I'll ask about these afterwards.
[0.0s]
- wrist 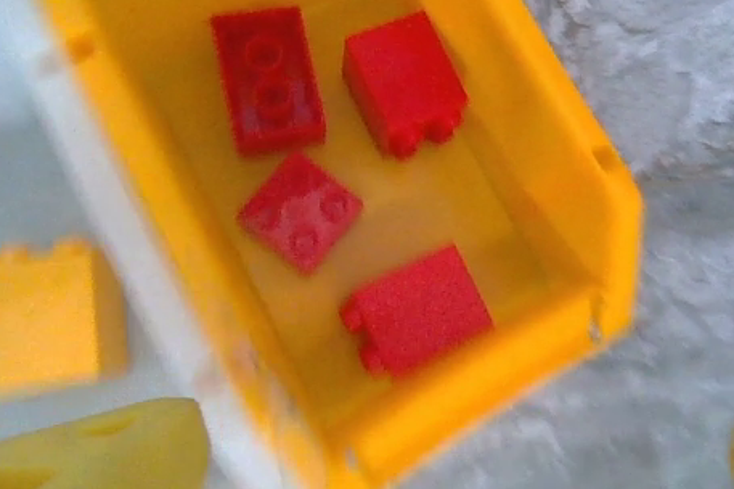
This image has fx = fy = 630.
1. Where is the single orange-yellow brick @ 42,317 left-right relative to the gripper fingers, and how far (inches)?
left 5 inches
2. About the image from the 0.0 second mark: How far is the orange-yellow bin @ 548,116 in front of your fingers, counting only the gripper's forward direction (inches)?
4 inches
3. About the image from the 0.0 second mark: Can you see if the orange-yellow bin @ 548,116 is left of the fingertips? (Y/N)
N
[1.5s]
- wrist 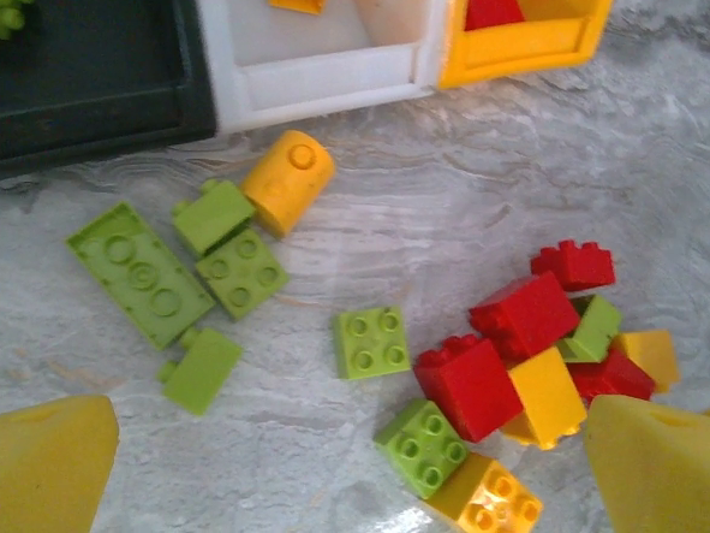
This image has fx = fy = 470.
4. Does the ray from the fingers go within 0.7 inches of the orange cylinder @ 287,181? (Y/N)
N
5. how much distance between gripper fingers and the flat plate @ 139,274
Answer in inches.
6 inches
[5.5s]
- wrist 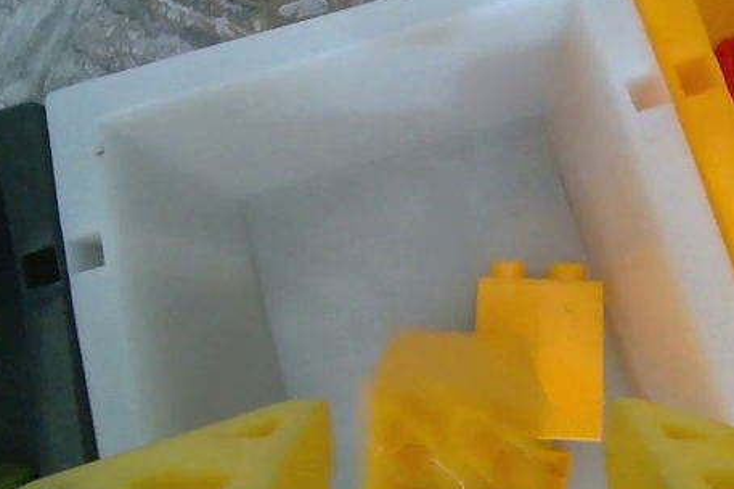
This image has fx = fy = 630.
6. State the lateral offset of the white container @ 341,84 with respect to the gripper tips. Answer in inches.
left 1 inch
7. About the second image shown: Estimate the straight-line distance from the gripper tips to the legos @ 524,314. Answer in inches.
7 inches
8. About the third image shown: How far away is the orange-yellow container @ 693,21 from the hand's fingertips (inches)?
3 inches
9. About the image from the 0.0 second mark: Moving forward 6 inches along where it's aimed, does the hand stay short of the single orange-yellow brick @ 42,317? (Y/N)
N
